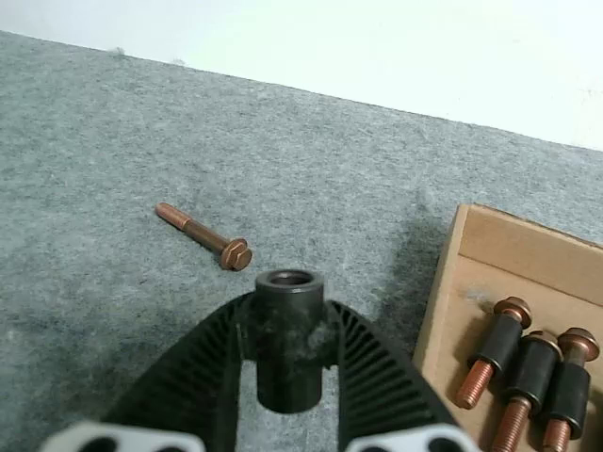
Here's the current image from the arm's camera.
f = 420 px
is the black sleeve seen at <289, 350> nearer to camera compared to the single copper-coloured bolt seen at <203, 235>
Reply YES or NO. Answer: YES
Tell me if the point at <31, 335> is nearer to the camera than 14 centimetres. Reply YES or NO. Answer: NO
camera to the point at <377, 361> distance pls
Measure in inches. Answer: The depth is 3.9 inches.
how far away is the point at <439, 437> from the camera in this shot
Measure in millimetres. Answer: It's about 74 millimetres away.
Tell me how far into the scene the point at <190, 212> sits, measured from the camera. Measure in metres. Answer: Around 0.277 metres.
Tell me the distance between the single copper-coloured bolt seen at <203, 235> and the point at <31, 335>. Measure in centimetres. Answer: Approximately 9.7 centimetres.
